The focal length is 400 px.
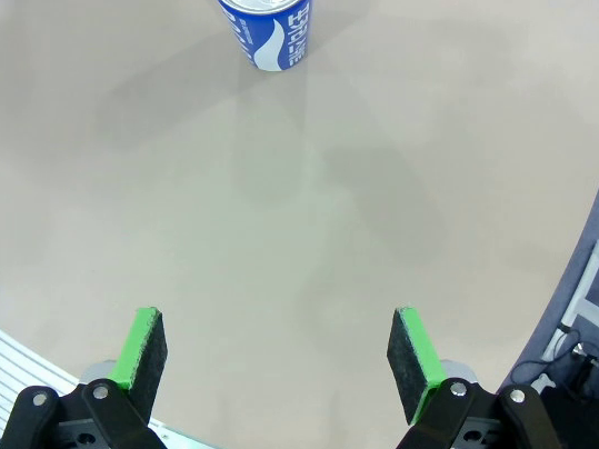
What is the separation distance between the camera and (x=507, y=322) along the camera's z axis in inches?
13.86

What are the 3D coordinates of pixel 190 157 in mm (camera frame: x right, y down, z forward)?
(-89, -55, 319)

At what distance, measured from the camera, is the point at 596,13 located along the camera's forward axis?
0.30 m

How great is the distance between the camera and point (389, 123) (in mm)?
317

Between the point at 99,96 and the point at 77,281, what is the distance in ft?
0.56

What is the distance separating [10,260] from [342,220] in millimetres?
326

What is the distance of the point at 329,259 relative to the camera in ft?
1.10

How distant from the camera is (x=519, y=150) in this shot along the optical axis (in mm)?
323

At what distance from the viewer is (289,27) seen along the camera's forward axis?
205mm

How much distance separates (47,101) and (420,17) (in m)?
0.34

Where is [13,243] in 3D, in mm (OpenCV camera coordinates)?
(-281, 20, 330)

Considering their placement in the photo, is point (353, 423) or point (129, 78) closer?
point (129, 78)

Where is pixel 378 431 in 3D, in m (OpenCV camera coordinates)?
(0.082, 0.210, 0.371)

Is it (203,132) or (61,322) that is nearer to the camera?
(203,132)

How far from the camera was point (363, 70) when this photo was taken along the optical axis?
309 millimetres

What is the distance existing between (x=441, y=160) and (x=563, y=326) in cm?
131.8

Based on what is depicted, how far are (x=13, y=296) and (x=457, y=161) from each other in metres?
0.45

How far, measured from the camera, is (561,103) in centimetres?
31.6

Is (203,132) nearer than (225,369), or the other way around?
(203,132)

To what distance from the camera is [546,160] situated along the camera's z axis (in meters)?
0.33

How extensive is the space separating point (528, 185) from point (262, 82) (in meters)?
0.25
